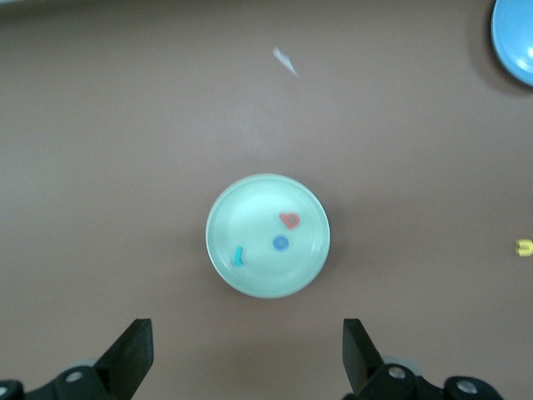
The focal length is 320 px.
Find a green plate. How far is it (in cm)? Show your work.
Pixel: (267, 231)
Opposite edges: (206, 236), (329, 236)
Apparent size = 329 − 206 = 123 px
Real size ≈ 19.7 cm
Distance from the camera = focal length × real size / apparent size = 320 × 19.7 / 123 = 51.3 cm
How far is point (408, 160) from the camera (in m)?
0.525
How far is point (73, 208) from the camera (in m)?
0.536
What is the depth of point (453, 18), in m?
0.498
